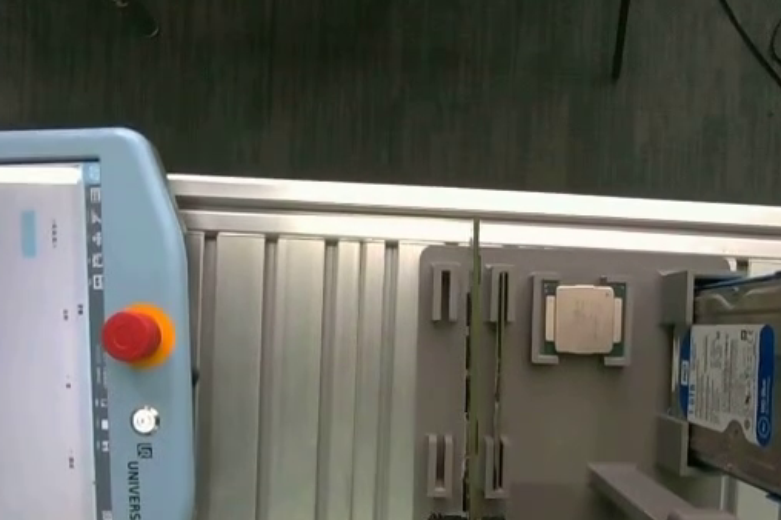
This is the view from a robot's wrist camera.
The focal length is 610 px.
> Tell me if the red button is wider than 70 mm. (yes/no)
No
> Range to the red button?
~333 mm
